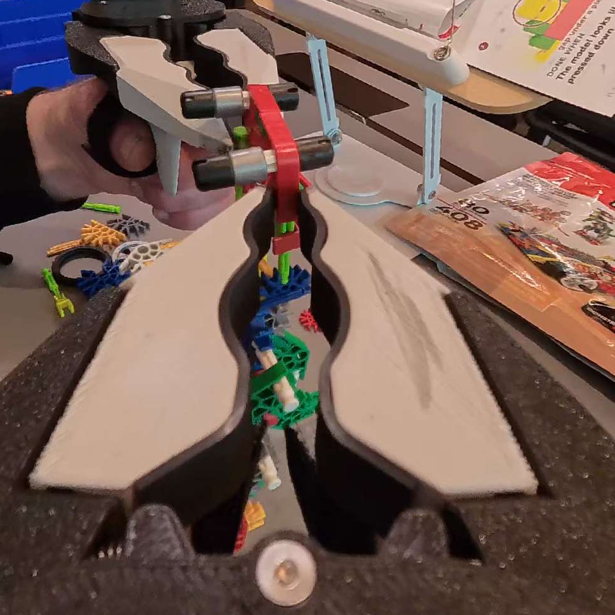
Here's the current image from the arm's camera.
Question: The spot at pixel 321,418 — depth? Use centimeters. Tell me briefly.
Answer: From where the picture was taken, the spot at pixel 321,418 is about 7.8cm away.

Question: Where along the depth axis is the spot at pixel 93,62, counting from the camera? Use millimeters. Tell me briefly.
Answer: The distance between the lens and the spot at pixel 93,62 is 195mm.

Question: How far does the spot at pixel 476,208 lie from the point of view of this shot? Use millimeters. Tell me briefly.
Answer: The spot at pixel 476,208 lies at roughly 514mm from the camera.

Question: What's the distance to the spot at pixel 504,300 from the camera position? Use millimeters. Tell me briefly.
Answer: The spot at pixel 504,300 appears at a camera distance of 409mm.

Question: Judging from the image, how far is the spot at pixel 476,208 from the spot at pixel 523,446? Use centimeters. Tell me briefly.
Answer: Between the spot at pixel 476,208 and the spot at pixel 523,446, the distance is 48.0cm.

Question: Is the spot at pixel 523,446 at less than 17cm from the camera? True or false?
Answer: True.

